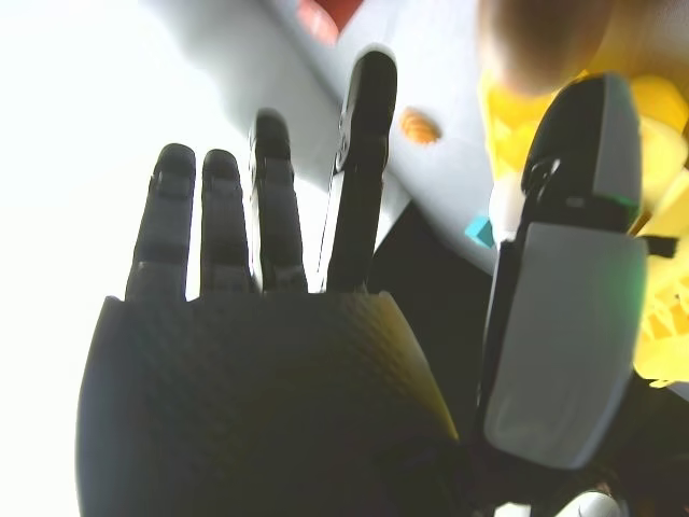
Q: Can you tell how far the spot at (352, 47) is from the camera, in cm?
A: 27.7 cm
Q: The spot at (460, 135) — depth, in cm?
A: 29.0 cm
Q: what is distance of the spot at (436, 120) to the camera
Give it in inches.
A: 11.6 in
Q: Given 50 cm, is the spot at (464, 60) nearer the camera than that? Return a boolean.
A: True
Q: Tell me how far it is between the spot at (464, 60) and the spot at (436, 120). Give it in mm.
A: 92 mm
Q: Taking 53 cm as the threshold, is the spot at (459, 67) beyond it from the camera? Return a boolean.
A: False
